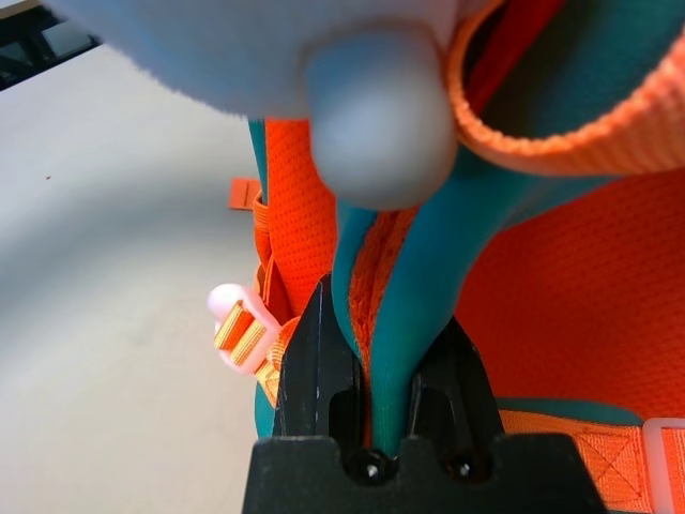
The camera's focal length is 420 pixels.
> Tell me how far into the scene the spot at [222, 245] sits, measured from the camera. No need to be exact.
12 inches
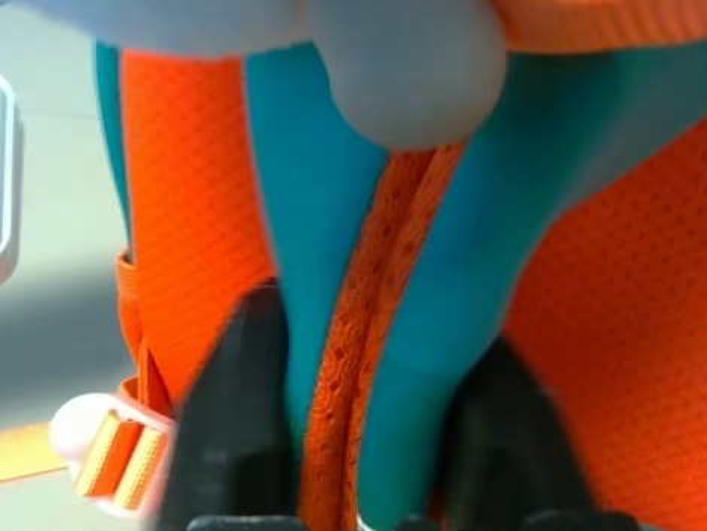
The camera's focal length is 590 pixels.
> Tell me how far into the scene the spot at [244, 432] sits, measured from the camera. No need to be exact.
3 inches
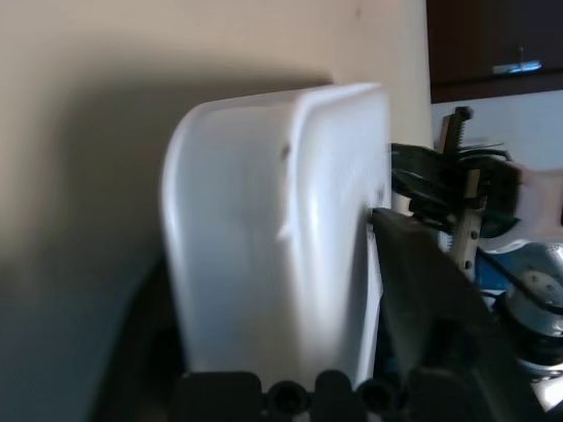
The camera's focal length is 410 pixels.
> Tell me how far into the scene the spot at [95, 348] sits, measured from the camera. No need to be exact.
4 inches
